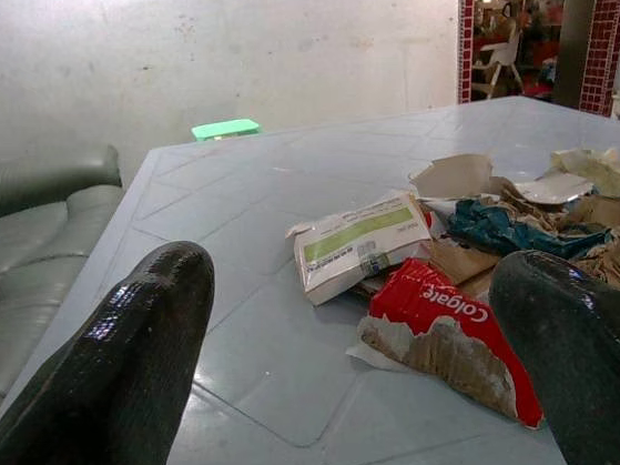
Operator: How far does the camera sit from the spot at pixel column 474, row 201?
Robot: 35.9 centimeters.
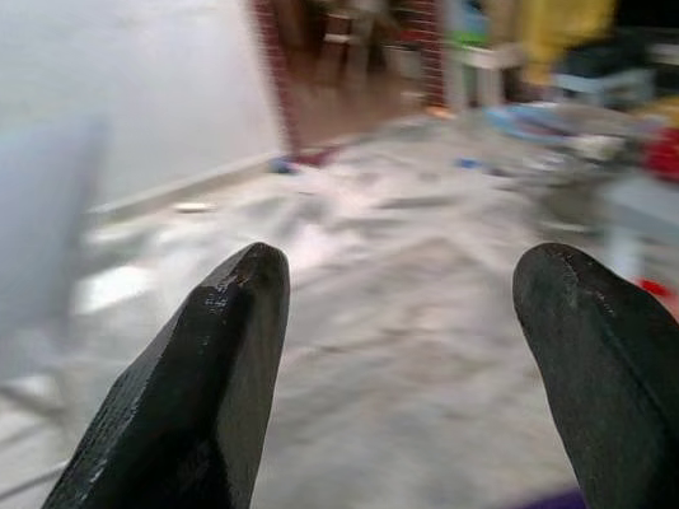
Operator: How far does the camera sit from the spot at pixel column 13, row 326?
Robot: 41.2 centimeters.
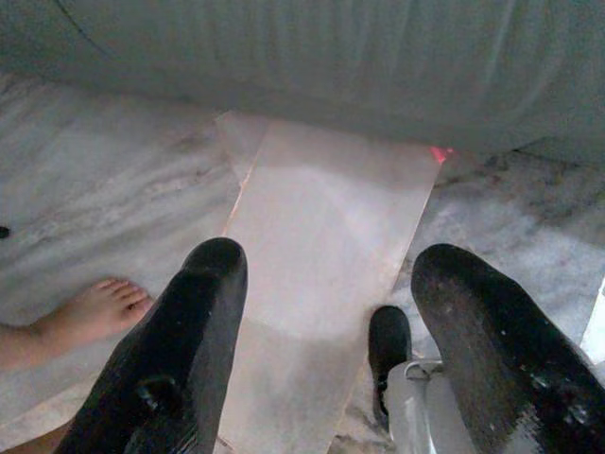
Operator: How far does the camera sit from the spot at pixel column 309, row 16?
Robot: 30.5 centimeters.
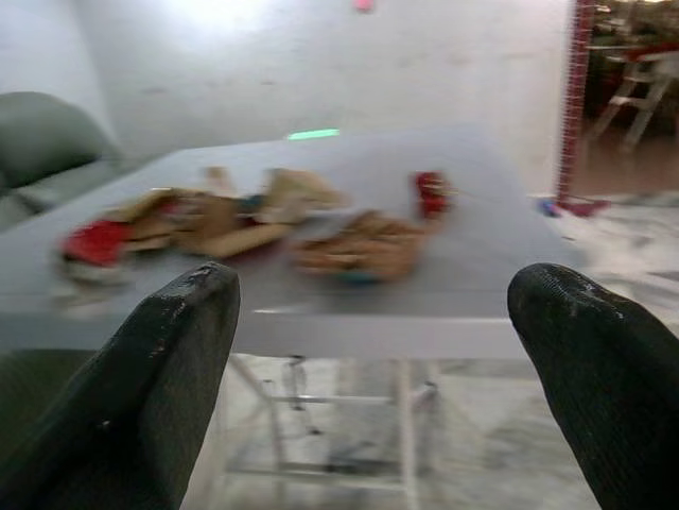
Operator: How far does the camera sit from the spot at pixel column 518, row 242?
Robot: 39.8 centimeters.
